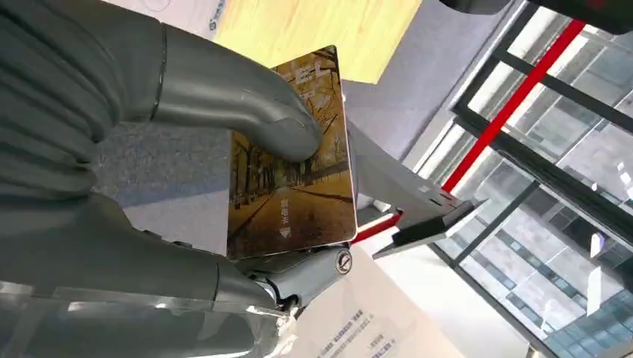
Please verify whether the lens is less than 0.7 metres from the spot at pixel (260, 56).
yes
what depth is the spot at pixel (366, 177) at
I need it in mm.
around 1329 millimetres
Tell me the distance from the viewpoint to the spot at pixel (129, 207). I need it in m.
around 1.563 metres
